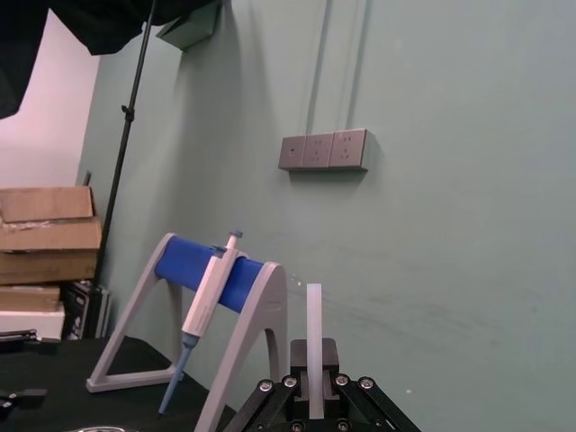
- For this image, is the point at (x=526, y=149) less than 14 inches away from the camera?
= nope
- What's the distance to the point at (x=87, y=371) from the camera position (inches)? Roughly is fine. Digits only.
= 25
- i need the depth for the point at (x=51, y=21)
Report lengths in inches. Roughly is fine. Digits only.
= 90
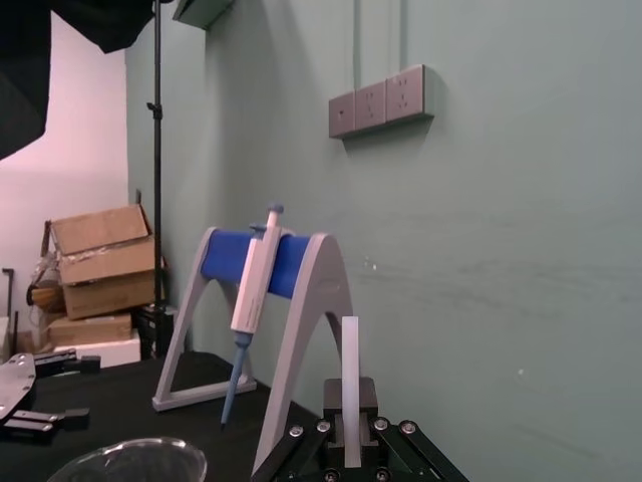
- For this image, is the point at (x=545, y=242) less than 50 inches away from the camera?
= yep
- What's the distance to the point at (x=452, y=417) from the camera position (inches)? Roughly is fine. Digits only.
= 28
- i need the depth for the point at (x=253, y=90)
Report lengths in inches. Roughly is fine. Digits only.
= 49
